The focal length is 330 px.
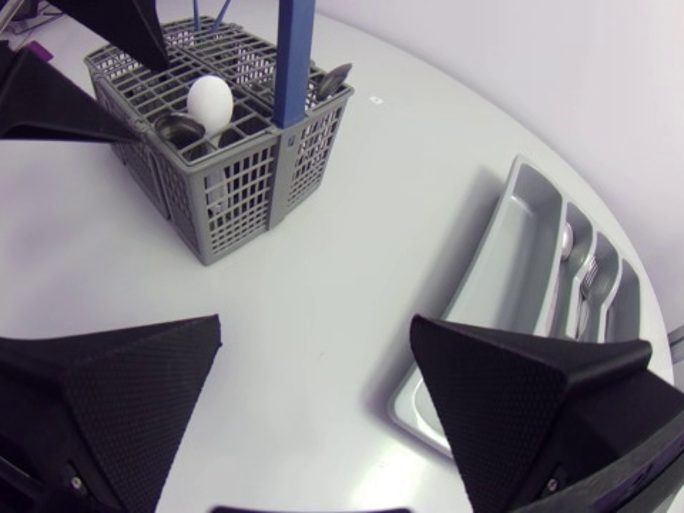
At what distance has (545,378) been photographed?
4.7cm

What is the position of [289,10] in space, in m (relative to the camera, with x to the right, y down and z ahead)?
(-0.023, -0.120, 0.124)

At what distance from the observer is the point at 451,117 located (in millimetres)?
478

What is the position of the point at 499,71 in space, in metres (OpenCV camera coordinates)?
(0.327, -0.366, 0.523)

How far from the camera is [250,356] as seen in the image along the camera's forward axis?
0.746ft

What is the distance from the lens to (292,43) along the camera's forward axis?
5.47 inches

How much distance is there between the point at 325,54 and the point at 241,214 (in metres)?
0.421

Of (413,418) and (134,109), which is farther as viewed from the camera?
(413,418)

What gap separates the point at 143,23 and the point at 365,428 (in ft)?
0.924

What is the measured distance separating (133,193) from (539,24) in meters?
0.701

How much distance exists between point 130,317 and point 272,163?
16.5 cm

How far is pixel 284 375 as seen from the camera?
0.228 metres

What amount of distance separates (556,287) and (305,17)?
15.29 inches

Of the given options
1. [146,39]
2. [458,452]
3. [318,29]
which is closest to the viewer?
[458,452]

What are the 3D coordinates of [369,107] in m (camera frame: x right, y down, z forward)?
(0.042, -0.212, 0.429)

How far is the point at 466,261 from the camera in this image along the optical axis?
0.328m

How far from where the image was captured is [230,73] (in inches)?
8.19

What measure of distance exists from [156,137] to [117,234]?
5.38 inches

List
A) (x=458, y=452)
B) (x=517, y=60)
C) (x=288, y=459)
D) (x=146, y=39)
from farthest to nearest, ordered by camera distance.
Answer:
1. (x=517, y=60)
2. (x=288, y=459)
3. (x=146, y=39)
4. (x=458, y=452)

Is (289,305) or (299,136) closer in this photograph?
(299,136)

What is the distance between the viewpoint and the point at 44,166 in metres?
0.249

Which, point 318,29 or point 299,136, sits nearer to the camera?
point 299,136

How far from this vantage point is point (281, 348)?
0.238m
